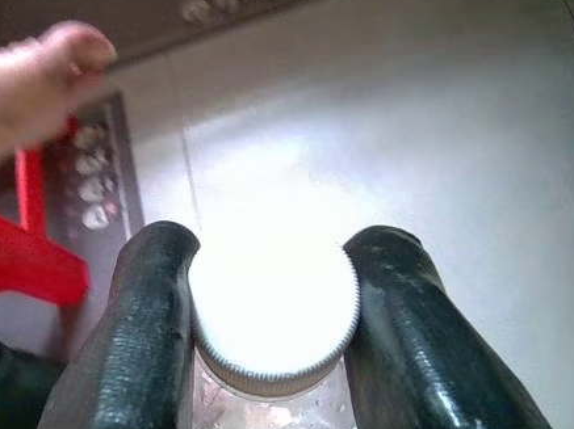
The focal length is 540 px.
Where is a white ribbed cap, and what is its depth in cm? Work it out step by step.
Position in the image: (275, 298)
Edges: (267, 235), (287, 395)
Size in the image = √((287 - 267)² + (395 - 235)²) = 161 px
Real size ≈ 2.5 cm
Distance from the camera = focal length · real size / size in the image = 540 · 2.5 / 161 = 8.4 cm
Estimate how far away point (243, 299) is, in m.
0.081
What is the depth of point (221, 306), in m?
0.080
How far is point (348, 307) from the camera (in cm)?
7.9
